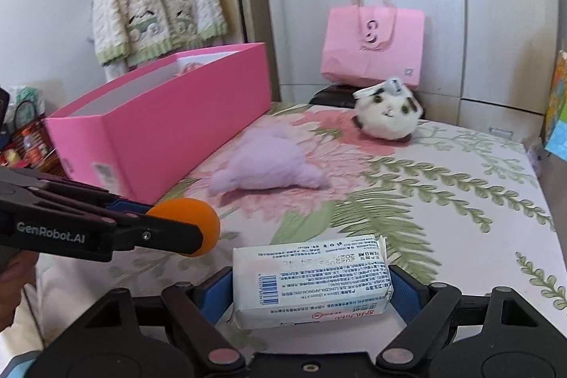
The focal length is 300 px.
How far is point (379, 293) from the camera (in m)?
0.121
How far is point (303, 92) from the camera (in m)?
1.097
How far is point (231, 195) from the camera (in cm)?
27.7
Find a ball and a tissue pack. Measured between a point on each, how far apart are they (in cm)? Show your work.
Ball: at (210, 225), depth ~ 18.5 cm
Tissue pack: at (311, 280), depth ~ 12.4 cm
Offset in the image plane ~ 6.9 cm
Depth offset = 18.5 - 12.4 = 6.1 cm
Distance = sqrt(offset in the image plane**2 + depth offset**2) = sqrt(6.9**2 + 6.1**2) = 9.2 cm
